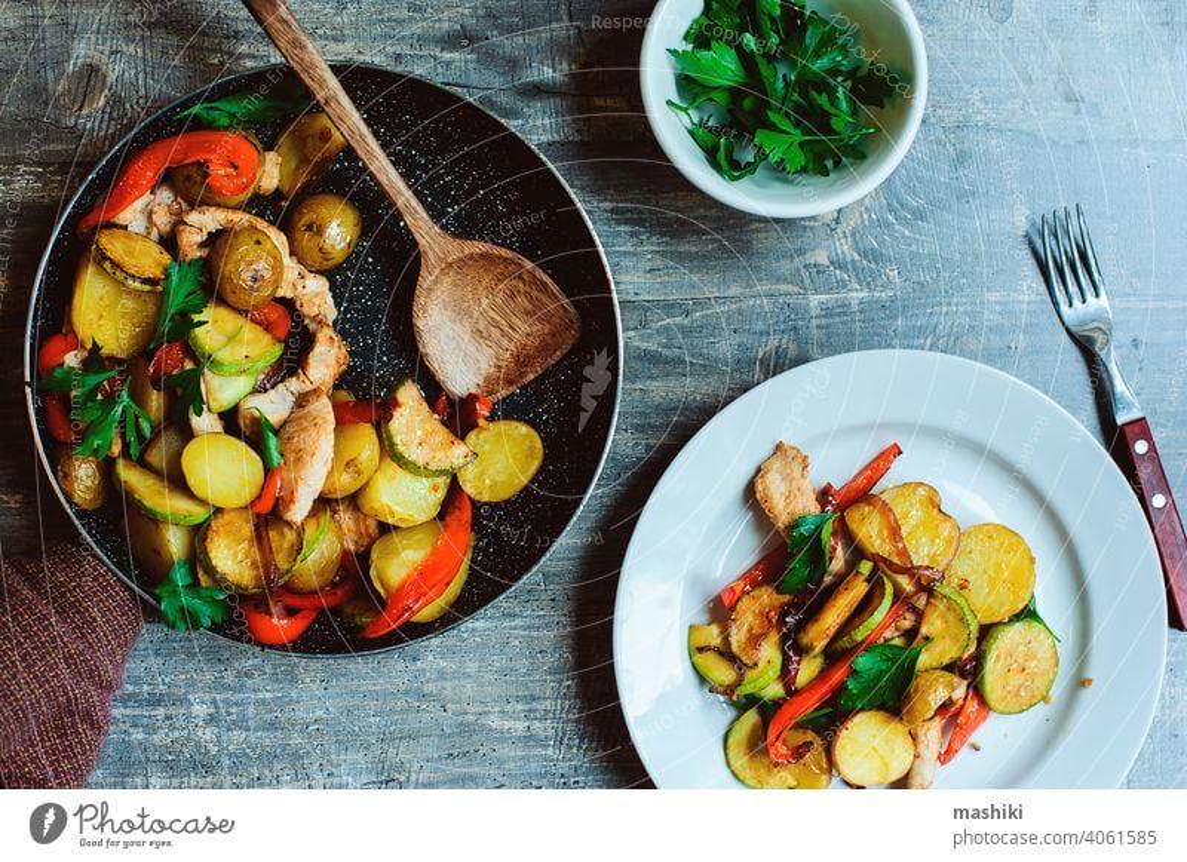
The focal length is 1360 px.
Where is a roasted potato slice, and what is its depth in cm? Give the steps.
Pixel: (993, 571)
Endpoints: (982, 524), (1003, 619)
Apparent span = √((1003 - 982)² + (619 - 524)²) = 97 px
Real span ≈ 4.7 cm
Depth = focal length · real span / apparent span = 1360 · 4.7 / 97 = 65.9 cm
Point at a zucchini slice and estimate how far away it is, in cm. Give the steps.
Pixel: (764, 767)
Endpoints: (726, 741), (831, 776)
Apparent span = √((831 - 726)² + (776 - 741)²) = 111 px
Real span ≈ 5.3 cm
Depth = focal length · real span / apparent span = 1360 · 5.3 / 111 = 64.9 cm
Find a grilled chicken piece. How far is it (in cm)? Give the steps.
Pixel: (294, 272)
Endpoints: (186, 212), (337, 310)
Apparent span = √((337 - 186)² + (310 - 212)²) = 180 px
Real span ≈ 8.3 cm
Depth = focal length · real span / apparent span = 1360 · 8.3 / 180 = 62.7 cm
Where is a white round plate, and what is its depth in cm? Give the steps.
Pixel: (975, 484)
Endpoints: (632, 537), (1158, 577)
Apparent span = √((1158 - 632)² + (577 - 537)²) = 528 px
Real span ≈ 25.2 cm
Depth = focal length · real span / apparent span = 1360 · 25.2 / 528 = 64.9 cm
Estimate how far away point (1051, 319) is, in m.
0.673
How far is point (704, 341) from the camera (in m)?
0.669
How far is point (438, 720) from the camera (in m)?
0.672
